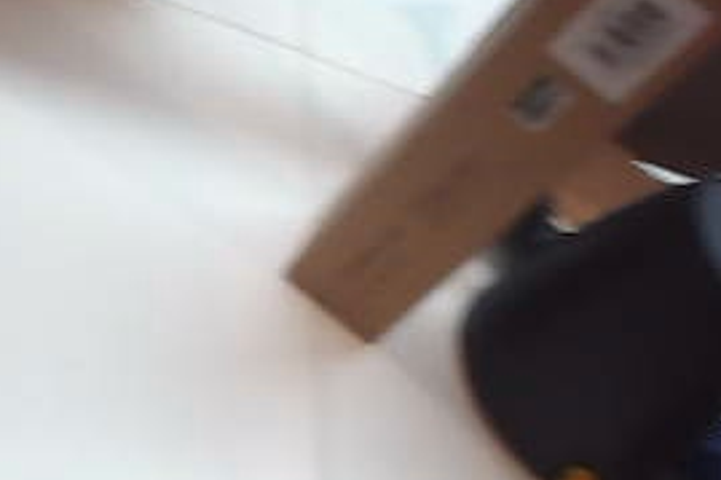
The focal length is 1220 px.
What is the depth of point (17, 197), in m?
0.64
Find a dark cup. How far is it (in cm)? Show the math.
Pixel: (623, 331)
Edge pixels: (558, 234), (717, 420)
Apparent size = √((717 - 558)² + (420 - 234)²) = 245 px
True size ≈ 12.6 cm
Distance = focal length × true size / apparent size = 1220 × 12.6 / 245 = 62.7 cm
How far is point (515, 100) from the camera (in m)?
0.56
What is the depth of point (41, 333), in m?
0.60
